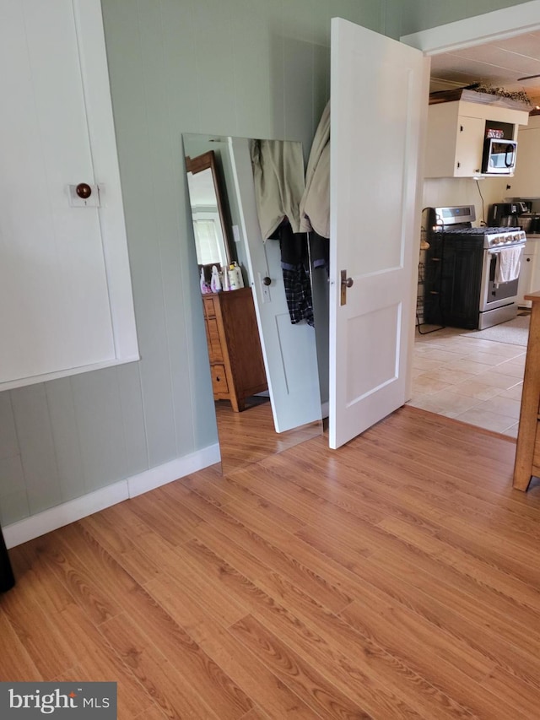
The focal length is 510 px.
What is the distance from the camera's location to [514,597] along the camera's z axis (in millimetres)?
1721

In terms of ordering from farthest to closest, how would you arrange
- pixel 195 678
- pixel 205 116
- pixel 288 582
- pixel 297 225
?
pixel 297 225 → pixel 205 116 → pixel 288 582 → pixel 195 678

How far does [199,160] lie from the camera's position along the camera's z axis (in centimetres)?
225

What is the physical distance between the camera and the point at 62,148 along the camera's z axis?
190 centimetres

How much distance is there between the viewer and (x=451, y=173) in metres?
4.89

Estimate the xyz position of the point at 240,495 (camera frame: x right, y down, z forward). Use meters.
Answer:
(-0.13, 0.62, 2.37)

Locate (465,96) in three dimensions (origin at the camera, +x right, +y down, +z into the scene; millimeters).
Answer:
(1783, -2403, 4668)

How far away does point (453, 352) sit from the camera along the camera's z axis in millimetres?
4578

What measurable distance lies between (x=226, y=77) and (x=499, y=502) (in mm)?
2232

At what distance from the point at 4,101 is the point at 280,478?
1903 millimetres

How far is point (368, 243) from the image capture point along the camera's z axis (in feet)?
8.77

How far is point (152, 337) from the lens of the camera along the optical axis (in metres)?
2.29

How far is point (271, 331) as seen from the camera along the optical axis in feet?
8.82

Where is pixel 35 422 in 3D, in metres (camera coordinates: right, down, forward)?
(-0.92, 0.25, 2.02)

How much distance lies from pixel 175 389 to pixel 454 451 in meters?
1.51

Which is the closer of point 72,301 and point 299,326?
point 72,301

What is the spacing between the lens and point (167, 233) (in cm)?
224

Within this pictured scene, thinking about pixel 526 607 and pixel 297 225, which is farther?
pixel 297 225

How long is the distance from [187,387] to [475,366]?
268cm

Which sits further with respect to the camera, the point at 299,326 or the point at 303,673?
the point at 299,326

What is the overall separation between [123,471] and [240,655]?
1.06 m

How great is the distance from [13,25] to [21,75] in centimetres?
15

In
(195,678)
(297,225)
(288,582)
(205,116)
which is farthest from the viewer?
(297,225)
